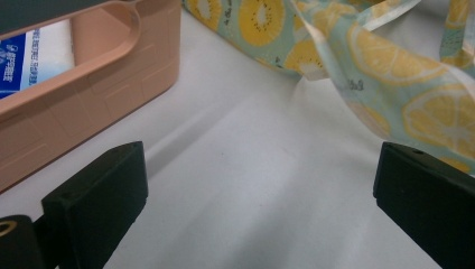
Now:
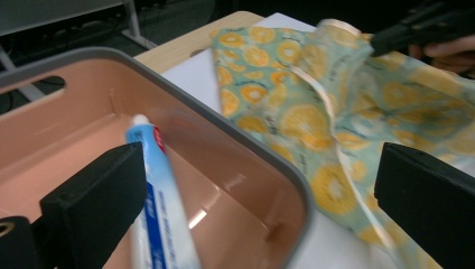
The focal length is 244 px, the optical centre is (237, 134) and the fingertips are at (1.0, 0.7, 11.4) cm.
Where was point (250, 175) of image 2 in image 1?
out of view
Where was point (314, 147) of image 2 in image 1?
out of view
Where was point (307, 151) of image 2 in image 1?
out of view
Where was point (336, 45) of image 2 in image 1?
out of view
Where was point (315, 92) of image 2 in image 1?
out of view
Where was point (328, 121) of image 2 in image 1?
out of view
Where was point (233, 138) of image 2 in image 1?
out of view
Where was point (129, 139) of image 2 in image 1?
out of view
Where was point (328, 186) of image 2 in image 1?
[256, 14]
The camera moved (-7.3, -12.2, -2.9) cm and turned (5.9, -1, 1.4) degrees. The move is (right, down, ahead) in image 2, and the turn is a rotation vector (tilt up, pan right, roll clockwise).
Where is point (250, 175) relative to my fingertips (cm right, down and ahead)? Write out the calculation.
Match in image 1: out of view, so can't triangulate
Depth by eye: about 20.5 cm
Right of the camera = (x - centre x) * depth / focal length = (250 - 237) * 20.5 / 244 = 1.1 cm
Down from the camera = (y - centre y) * depth / focal length = (175 - 134) * 20.5 / 244 = 3.4 cm
From the fingertips = (right, down, depth) - fingertips = (1.1, 3.4, 20.5) - (1.0, 0.7, 11.4) = (0.1, 2.7, 9.1) cm
If I closed now, would that point be between the fingertips? no
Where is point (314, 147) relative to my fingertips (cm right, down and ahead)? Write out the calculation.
Match in image 1: out of view, so can't triangulate
Depth by eye: about 26.7 cm
Right of the camera = (x - centre x) * depth / focal length = (314 - 237) * 26.7 / 244 = 8.4 cm
Down from the camera = (y - centre y) * depth / focal length = (147 - 134) * 26.7 / 244 = 1.4 cm
From the fingertips = (right, down, depth) - fingertips = (8.4, 1.4, 26.7) - (1.0, 0.7, 11.4) = (7.4, 0.7, 15.3) cm
If I closed now, would that point be between the fingertips? no
